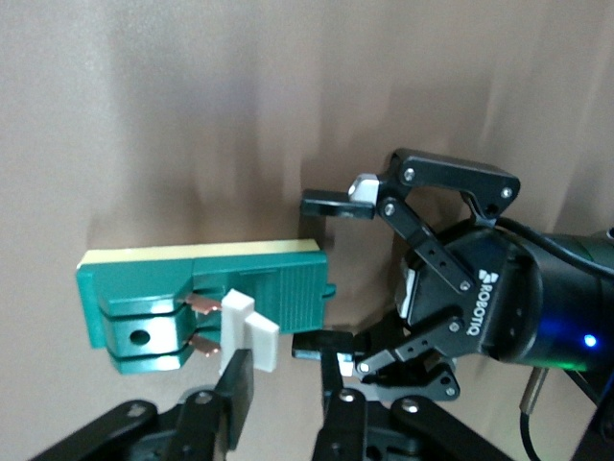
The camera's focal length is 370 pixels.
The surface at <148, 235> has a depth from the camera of 19 cm.
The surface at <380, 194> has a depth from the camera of 18 cm.
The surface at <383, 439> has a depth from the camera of 10 cm.
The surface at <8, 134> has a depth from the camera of 16 cm.
